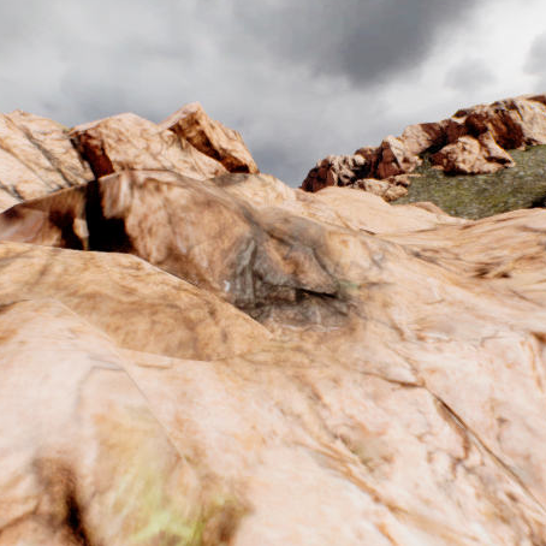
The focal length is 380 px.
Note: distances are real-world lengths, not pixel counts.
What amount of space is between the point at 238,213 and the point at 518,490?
8.53m

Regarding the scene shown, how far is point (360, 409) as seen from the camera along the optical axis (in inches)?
273

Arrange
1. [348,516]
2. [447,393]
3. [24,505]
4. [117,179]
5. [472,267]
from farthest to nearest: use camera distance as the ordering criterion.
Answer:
1. [472,267]
2. [117,179]
3. [447,393]
4. [348,516]
5. [24,505]

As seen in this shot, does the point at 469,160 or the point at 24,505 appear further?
the point at 469,160

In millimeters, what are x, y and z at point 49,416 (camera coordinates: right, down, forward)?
(-2418, 1555, 4286)

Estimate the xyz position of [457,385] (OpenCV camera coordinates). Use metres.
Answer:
(3.73, 2.25, 7.71)

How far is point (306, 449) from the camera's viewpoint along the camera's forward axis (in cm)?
589

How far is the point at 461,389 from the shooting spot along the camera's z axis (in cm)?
765

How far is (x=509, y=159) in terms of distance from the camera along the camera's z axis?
72456 millimetres

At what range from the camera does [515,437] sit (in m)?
7.05

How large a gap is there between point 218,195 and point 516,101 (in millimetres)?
90596

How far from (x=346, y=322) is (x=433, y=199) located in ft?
224

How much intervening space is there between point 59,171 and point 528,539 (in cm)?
2215

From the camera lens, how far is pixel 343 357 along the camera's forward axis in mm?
8195

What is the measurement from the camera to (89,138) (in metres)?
21.3

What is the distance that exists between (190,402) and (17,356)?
265 centimetres

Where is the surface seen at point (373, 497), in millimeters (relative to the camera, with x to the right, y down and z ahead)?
(1359, 3011, 5217)

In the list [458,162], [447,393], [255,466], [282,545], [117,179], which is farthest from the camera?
[458,162]

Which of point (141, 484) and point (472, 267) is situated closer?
point (141, 484)

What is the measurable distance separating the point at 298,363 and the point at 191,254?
13.2 feet

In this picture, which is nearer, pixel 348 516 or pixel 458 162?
pixel 348 516

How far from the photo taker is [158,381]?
264 inches

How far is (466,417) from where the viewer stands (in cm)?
724
